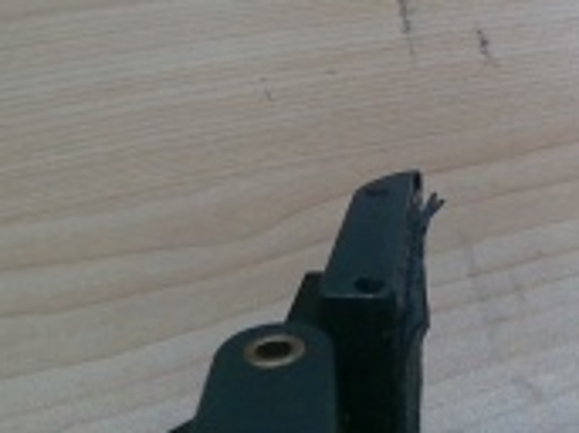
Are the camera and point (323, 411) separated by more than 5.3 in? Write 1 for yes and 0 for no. 0
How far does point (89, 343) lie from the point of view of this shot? 17.8 cm.
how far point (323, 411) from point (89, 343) 12.2 cm.
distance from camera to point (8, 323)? 18.5 cm.
